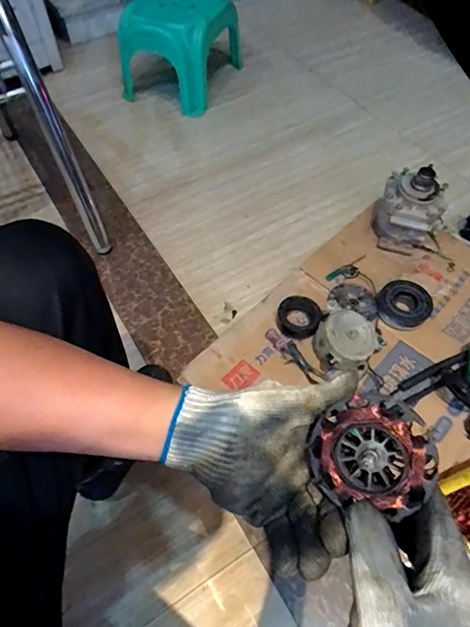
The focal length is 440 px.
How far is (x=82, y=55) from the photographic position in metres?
1.593

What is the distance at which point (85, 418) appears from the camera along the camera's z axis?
0.986 ft

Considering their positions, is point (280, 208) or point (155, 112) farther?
point (155, 112)

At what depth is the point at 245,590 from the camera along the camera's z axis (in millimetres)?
655

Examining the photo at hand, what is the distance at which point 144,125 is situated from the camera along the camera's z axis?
1340 mm

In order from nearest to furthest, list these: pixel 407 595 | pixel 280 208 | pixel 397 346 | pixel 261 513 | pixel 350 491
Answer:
pixel 407 595 → pixel 350 491 → pixel 261 513 → pixel 397 346 → pixel 280 208

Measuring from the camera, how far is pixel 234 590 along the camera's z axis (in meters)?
0.656

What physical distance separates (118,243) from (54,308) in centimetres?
71.0

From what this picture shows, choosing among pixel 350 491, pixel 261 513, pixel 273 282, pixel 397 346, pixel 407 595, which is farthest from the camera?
pixel 273 282

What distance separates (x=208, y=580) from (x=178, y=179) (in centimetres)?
95.7

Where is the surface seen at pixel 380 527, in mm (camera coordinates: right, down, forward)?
(85, 126, 259)

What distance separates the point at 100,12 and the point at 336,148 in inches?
47.32

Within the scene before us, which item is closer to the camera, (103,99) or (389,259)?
(389,259)

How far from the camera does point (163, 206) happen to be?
3.723 feet

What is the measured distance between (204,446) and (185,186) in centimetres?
99.2

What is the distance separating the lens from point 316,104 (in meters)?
1.435

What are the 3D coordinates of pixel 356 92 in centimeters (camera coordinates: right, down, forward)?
(41.1, -74.4, 149.2)

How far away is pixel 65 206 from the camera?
44.23 inches

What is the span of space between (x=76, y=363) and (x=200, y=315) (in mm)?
618

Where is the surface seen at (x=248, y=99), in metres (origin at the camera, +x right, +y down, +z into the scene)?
(0.044, -0.712, 1.468)

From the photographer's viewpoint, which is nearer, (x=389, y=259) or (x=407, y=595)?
(x=407, y=595)

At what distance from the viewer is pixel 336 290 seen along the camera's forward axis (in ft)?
3.141

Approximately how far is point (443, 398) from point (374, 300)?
0.238m
